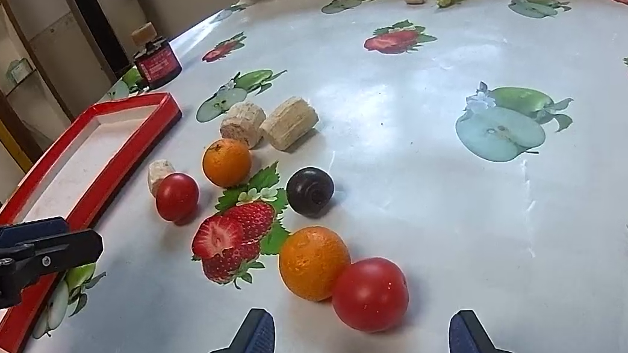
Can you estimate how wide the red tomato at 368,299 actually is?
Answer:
around 32mm
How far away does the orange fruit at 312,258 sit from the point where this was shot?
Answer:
around 162mm
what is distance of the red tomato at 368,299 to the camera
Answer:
around 147mm
